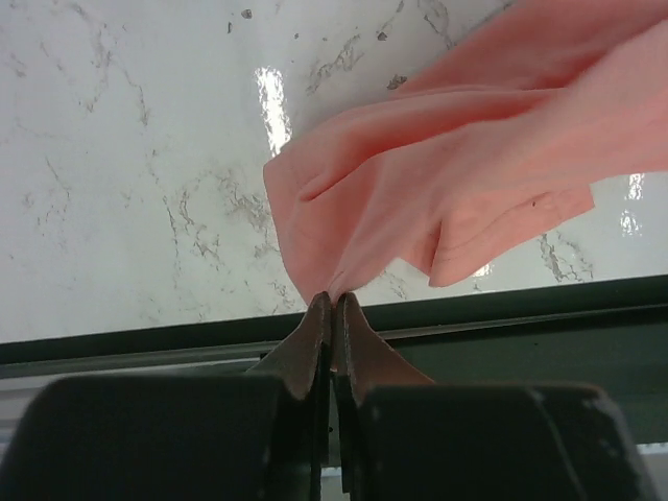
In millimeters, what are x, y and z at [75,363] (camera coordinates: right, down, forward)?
(-201, 85, 309)

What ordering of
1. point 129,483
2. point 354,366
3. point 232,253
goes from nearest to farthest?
point 129,483
point 354,366
point 232,253

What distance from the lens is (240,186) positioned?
0.249 metres

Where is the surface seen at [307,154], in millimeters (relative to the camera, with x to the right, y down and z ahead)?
(-17, -53, 221)

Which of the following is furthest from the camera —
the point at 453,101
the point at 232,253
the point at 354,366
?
the point at 232,253

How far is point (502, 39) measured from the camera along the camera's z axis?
207mm

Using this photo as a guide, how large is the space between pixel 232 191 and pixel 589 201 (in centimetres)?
21.5

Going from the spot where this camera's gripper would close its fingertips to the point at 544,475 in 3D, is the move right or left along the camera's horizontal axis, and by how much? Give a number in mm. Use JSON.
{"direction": "right", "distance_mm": 16}

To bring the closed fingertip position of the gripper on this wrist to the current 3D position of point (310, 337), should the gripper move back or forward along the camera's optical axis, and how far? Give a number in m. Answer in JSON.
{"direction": "back", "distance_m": 0.049}

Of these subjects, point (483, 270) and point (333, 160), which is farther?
point (483, 270)

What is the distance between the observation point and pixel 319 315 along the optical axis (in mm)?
117

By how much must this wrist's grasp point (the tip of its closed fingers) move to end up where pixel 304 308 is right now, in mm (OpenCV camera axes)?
(-23, 20, 134)

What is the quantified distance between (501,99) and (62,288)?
0.302 m

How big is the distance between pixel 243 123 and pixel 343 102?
0.058 meters

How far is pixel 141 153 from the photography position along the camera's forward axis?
0.795ft

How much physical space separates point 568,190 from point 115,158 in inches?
10.58

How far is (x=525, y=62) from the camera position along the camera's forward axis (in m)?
0.209

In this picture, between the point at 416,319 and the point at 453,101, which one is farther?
the point at 416,319

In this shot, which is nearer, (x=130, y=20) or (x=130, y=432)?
(x=130, y=432)

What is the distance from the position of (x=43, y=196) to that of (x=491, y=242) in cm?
27.9

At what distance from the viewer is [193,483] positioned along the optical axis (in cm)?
2.9

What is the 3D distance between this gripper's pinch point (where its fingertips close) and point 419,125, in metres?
0.106

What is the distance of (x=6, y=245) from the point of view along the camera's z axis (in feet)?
0.885

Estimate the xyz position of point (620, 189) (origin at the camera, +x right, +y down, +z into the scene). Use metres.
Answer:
(0.169, -0.038, 0.243)

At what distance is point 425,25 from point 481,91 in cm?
4.6

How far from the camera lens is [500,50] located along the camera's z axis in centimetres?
20.9

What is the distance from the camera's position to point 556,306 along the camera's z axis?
0.915 ft
